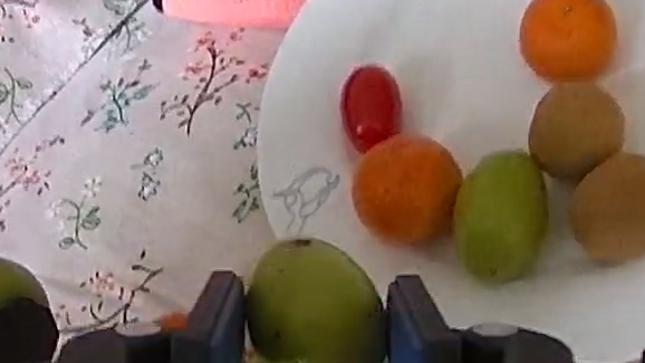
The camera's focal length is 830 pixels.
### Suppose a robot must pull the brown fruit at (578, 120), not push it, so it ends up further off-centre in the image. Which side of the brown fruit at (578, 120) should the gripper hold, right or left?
Right

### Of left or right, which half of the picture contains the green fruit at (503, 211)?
Right

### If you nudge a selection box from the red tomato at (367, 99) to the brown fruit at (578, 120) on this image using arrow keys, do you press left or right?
Right

